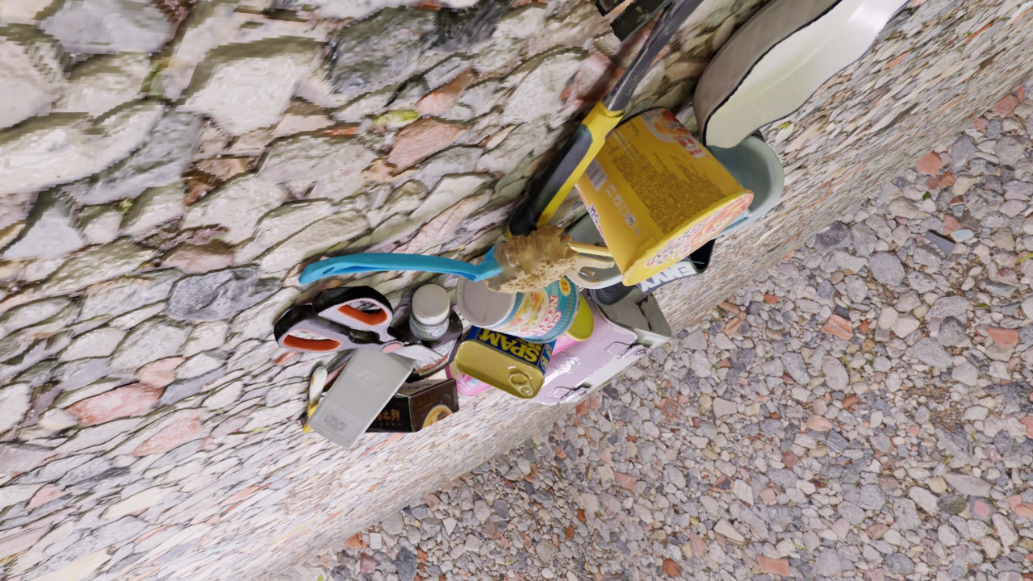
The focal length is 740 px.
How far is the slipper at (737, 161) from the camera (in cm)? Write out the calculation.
Edge pixels: (569, 278), (781, 162)
Physical size across the line of sight ≈ 25.1 cm
Size in pixels = √((781 - 569)² + (278 - 162)²) = 242 px
Distance = focal length · physical size / size in pixels = 740 · 25.1 / 242 = 76.8 cm
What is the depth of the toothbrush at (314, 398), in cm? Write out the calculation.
Edge pixels: (322, 365), (305, 432)
Physical size across the line of sight ≈ 7.7 cm
Size in pixels = √((322 - 305)² + (432 - 365)²) = 69 px
Distance = focal length · physical size / size in pixels = 740 · 7.7 / 69 = 82.6 cm
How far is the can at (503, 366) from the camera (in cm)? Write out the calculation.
Edge pixels: (456, 351), (544, 376)
Physical size across the line of sight ≈ 10.3 cm
Size in pixels = √((544 - 456)² + (376 - 351)²) = 91 px
Distance = focal length · physical size / size in pixels = 740 · 10.3 / 91 = 83.8 cm
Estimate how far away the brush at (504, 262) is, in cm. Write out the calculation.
Edge pixels: (300, 283), (570, 244)
Physical size across the line of sight ≈ 22.2 cm
Size in pixels = √((570 - 300)² + (283 - 244)²) = 273 px
Distance = focal length · physical size / size in pixels = 740 · 22.2 / 273 = 60.2 cm
